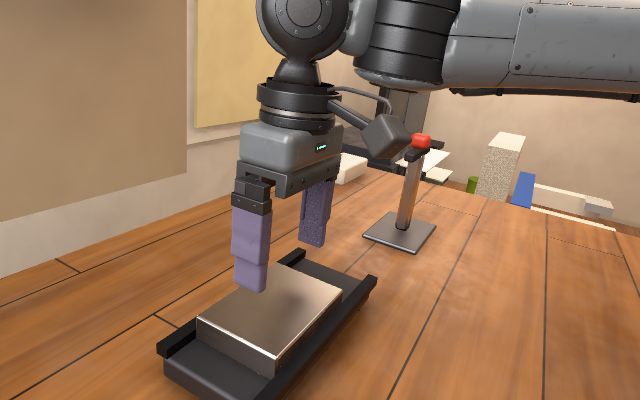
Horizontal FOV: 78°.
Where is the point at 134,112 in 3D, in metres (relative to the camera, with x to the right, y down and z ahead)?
(-0.331, -0.156, 0.711)

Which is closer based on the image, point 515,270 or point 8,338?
point 8,338

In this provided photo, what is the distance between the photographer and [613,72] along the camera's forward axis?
0.284m

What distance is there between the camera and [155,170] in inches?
31.01

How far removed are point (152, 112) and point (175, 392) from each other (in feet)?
1.848

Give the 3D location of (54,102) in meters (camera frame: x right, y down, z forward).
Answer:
(-0.392, -0.144, 0.590)

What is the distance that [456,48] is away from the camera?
0.282m

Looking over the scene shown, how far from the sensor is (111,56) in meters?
0.646

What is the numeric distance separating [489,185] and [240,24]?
71.73 inches

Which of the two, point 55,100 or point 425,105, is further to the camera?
point 425,105

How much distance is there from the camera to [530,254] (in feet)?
2.132

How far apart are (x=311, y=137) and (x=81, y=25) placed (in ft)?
1.618

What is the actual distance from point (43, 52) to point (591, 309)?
32.20 inches

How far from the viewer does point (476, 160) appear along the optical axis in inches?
183.85

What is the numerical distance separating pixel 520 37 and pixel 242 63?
247.3 centimetres

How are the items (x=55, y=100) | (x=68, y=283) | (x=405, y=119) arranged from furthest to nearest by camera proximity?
(x=405, y=119), (x=55, y=100), (x=68, y=283)

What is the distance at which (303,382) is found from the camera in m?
0.349

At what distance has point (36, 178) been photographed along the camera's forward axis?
0.597 metres

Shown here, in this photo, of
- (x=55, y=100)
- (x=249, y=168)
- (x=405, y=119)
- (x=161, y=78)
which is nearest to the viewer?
(x=249, y=168)

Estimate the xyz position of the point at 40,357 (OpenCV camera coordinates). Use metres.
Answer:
(-0.238, 0.134, 0.340)

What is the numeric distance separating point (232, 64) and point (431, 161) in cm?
143.7

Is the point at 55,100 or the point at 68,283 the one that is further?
the point at 55,100

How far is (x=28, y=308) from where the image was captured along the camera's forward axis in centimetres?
39.3
